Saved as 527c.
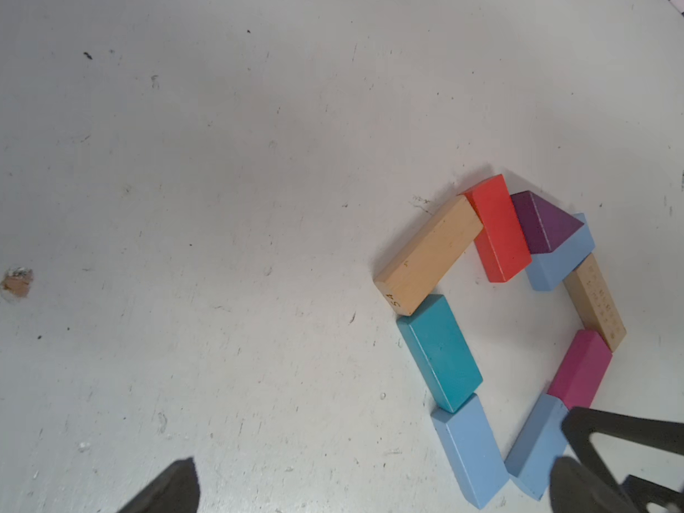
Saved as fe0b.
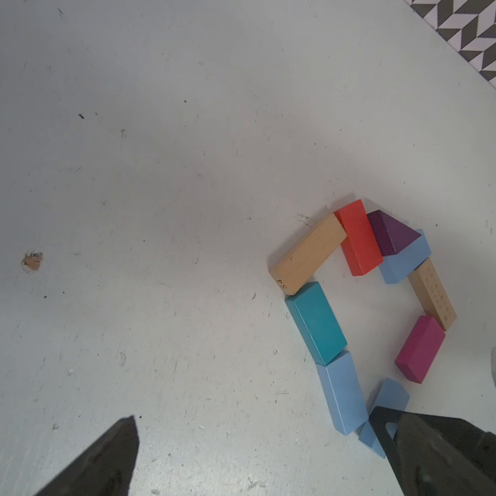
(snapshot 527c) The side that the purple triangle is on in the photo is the right.
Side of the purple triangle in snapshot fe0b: right.
